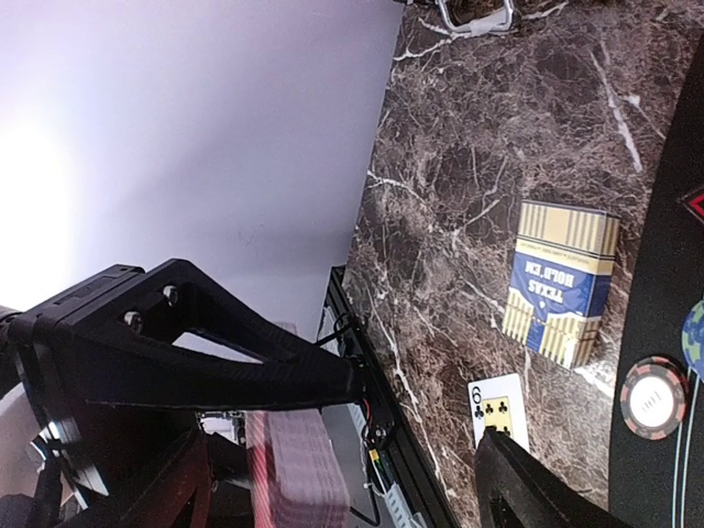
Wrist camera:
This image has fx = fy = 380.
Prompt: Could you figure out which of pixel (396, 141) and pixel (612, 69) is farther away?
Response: Pixel (396, 141) is more distant.

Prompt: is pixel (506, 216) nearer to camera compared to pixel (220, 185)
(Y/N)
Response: Y.

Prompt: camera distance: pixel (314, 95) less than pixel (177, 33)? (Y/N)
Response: N.

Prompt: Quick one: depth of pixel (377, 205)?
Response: 48.1 cm or so.

